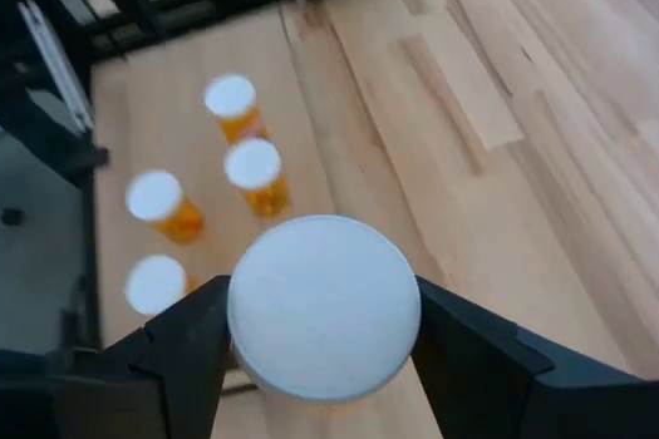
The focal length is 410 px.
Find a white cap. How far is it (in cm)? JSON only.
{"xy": [324, 292], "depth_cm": 9.4}
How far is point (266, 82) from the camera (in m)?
0.448
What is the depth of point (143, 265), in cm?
31.0
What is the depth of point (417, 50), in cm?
48.2
